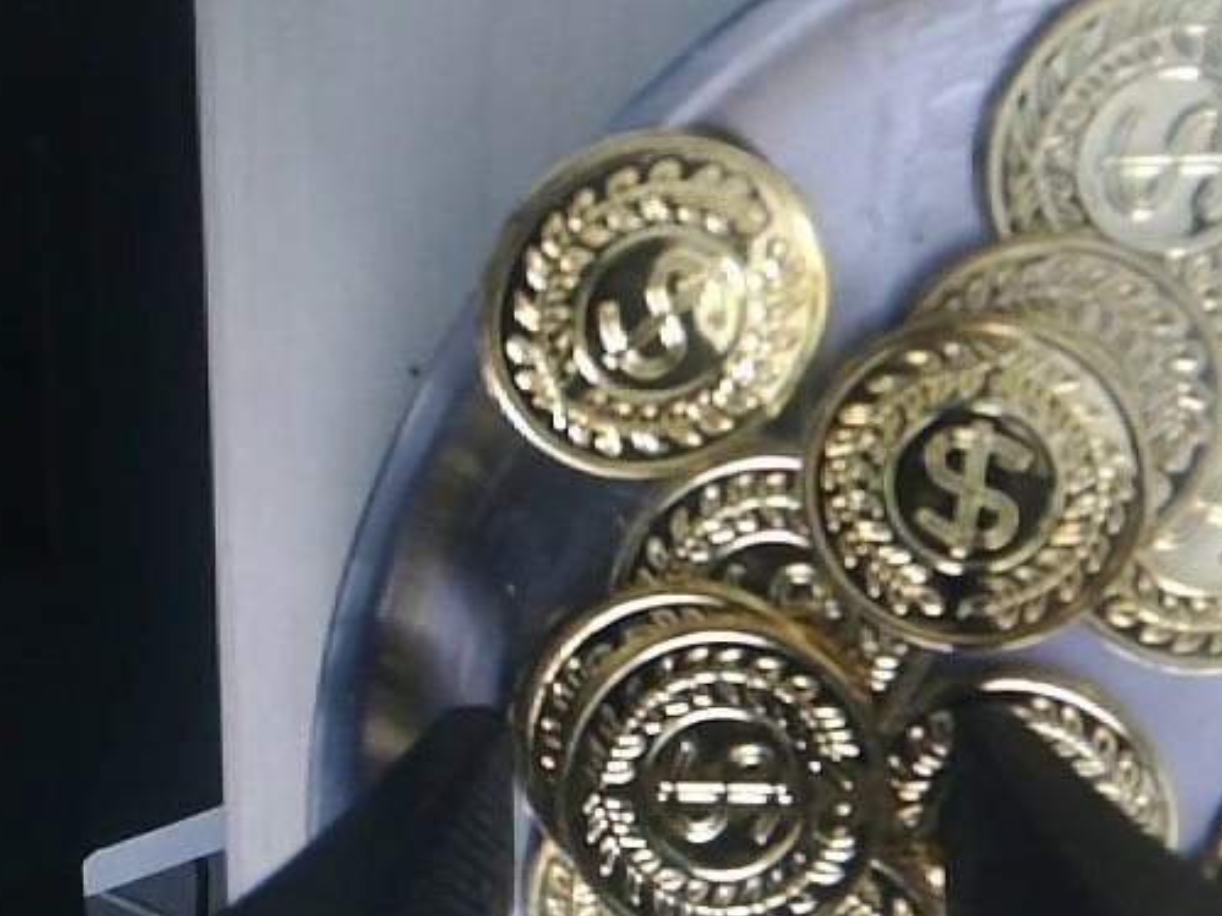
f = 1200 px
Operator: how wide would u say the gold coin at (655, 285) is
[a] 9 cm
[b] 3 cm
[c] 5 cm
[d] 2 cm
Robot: [b] 3 cm
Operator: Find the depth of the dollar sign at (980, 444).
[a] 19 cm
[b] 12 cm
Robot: [b] 12 cm
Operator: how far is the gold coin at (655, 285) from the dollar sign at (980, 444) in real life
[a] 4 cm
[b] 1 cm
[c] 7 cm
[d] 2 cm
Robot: [a] 4 cm
